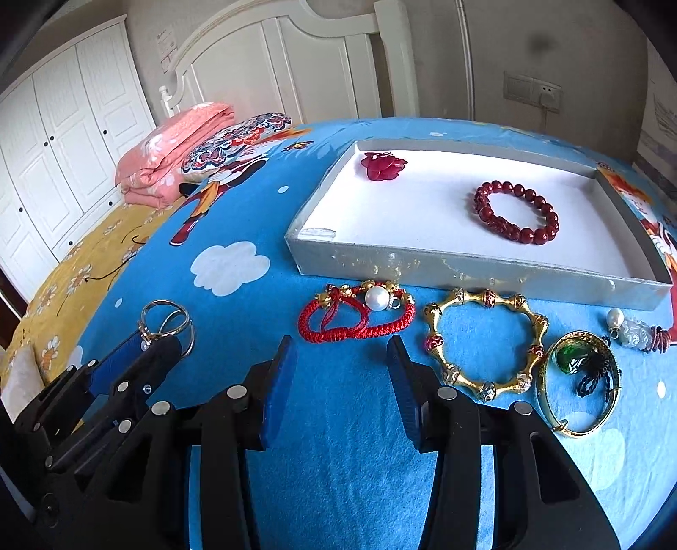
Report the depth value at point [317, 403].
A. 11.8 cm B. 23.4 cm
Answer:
A. 11.8 cm
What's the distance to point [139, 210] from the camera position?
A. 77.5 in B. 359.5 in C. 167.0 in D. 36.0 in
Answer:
D. 36.0 in
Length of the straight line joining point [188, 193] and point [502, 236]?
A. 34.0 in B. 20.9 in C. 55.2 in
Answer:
A. 34.0 in
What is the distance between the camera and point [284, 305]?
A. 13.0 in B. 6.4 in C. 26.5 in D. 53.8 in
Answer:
B. 6.4 in
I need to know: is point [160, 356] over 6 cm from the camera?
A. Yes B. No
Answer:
A. Yes
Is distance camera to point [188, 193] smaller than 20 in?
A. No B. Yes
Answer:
A. No
